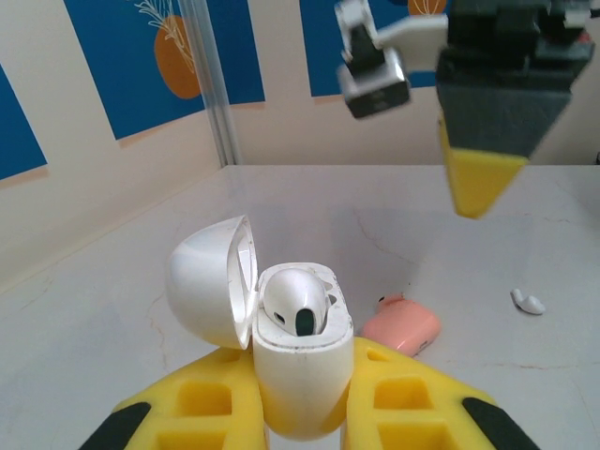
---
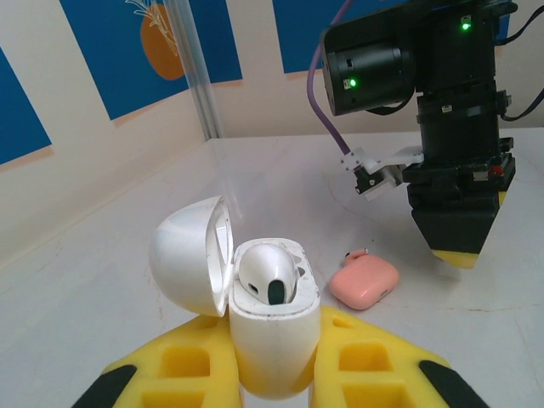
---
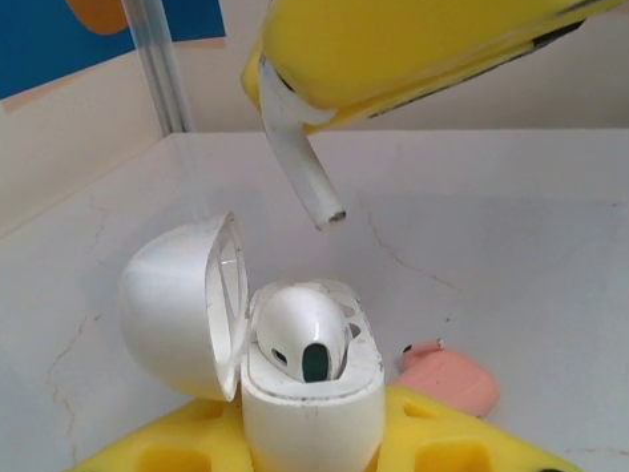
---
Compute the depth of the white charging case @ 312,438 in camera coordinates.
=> Approx. 6.5 cm.
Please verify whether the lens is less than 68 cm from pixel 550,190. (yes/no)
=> Yes.
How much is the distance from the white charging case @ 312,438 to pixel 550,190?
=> Approx. 46.1 cm.
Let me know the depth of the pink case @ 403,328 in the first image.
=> Approx. 28.3 cm.
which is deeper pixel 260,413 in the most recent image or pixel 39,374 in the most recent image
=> Pixel 39,374 in the most recent image.
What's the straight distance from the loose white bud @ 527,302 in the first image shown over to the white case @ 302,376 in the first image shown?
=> Approx. 30.7 cm.
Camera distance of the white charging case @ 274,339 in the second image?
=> Approx. 6.8 cm.
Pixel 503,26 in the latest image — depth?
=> Approx. 6.5 cm.
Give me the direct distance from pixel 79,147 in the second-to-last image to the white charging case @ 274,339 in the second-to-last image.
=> Approx. 64.6 cm.
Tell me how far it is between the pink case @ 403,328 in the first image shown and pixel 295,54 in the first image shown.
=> Approx. 61.8 cm.
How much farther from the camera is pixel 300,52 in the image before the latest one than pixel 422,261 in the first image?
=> 31.7 cm.
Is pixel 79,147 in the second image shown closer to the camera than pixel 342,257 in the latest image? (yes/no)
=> No.
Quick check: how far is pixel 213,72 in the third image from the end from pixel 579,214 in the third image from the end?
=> Approx. 72.2 cm.
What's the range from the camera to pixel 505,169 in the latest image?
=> Approx. 52.1 cm.
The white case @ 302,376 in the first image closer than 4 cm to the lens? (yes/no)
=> No.
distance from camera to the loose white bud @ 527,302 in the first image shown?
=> Approx. 30.4 cm.
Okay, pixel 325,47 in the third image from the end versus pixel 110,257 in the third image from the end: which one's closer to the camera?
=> Pixel 110,257 in the third image from the end.
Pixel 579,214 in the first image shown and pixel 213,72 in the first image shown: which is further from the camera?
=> Pixel 213,72 in the first image shown.
